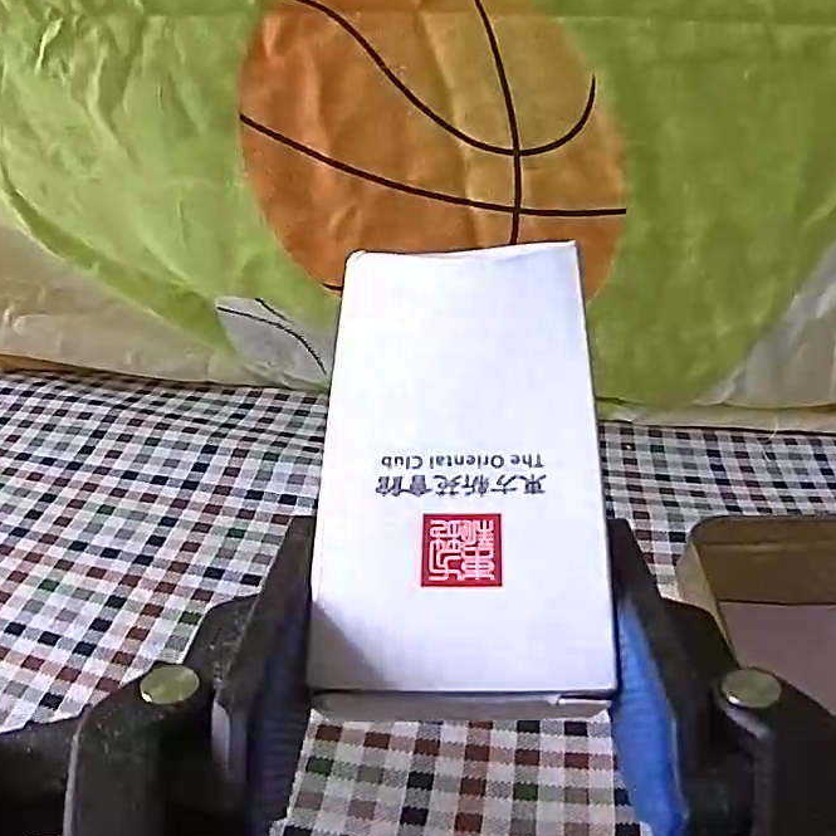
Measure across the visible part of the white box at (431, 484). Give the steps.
True size ≈ 4.0 cm
Edge pixels: (320, 490), (599, 476)
Size in pixels = sqrt((599 - 320)^2 + (490 - 476)^2) = 279 px
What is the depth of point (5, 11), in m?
0.264
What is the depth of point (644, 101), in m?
0.287
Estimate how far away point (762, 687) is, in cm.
7.5
